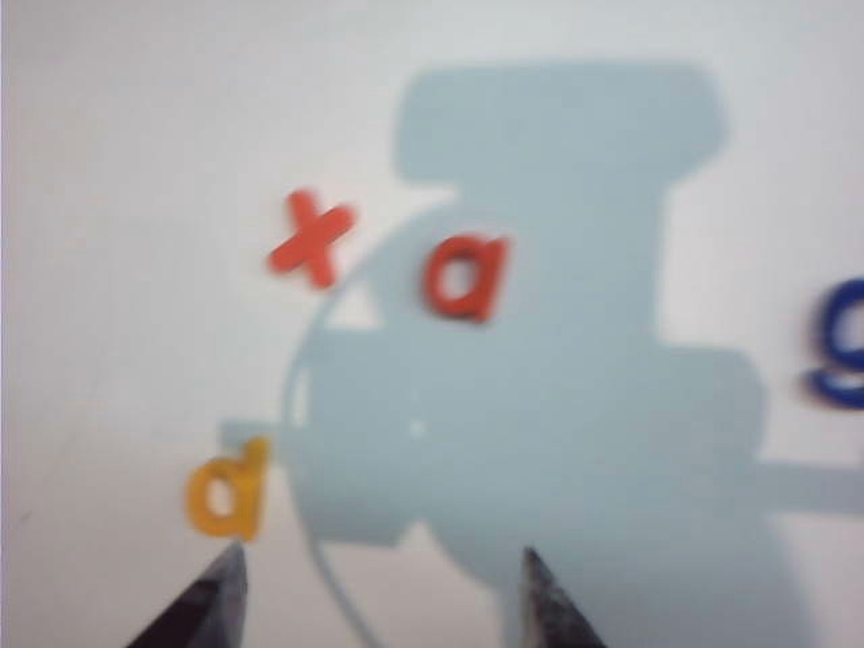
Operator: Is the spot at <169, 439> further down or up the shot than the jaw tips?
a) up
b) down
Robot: a) up
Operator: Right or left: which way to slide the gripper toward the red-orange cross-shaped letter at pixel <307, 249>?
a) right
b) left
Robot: b) left
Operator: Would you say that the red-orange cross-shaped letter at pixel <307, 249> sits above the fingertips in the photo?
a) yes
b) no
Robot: a) yes
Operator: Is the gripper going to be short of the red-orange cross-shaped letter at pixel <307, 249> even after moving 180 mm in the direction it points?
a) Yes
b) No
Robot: b) No
